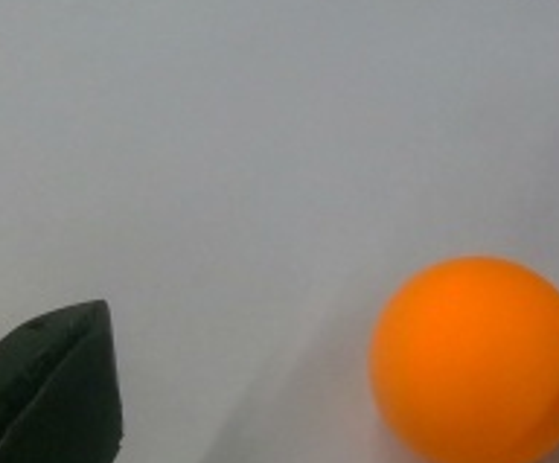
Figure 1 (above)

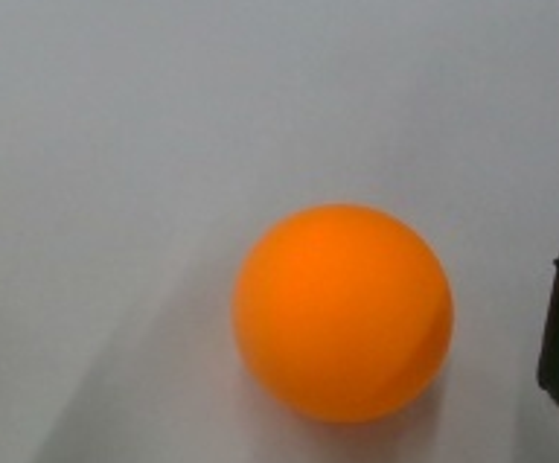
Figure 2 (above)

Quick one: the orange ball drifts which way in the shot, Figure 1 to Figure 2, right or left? left
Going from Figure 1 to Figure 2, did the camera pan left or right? right
